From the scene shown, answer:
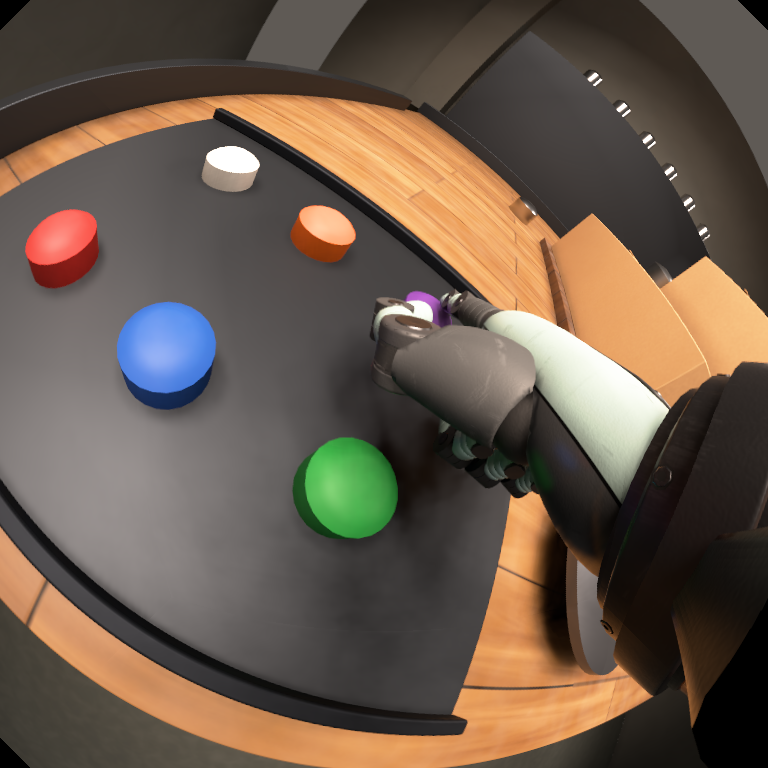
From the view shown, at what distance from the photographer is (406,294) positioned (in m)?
0.219

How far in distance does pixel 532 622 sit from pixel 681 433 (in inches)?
10.68

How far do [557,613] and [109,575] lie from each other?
1.121 feet

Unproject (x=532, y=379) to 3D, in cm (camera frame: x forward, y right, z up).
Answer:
(7.1, 3.6, 0.1)

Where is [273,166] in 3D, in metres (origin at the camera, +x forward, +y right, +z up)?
(0.209, -0.093, 0.183)

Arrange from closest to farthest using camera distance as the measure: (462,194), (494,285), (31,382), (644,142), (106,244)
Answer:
(31,382)
(106,244)
(494,285)
(462,194)
(644,142)

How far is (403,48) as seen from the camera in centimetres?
117.4

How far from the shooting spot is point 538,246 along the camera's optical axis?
2.745ft

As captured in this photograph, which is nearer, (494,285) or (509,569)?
(509,569)

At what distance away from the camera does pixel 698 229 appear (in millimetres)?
1025

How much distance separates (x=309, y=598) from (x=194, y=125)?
36.2cm

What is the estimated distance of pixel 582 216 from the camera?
134.4 centimetres

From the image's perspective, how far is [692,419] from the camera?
0.031m

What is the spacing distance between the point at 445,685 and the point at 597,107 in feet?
6.670

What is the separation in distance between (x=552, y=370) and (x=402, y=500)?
0.100 m

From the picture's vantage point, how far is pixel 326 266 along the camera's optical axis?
0.611ft

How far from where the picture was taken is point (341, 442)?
4.68 inches

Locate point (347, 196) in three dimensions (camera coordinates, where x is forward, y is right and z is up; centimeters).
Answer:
(23.5, -3.1, 16.0)

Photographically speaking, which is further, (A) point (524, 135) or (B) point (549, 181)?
(B) point (549, 181)

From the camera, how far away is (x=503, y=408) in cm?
7.2

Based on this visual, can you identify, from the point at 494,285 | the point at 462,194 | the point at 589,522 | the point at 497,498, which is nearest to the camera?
the point at 589,522

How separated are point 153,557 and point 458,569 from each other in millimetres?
139
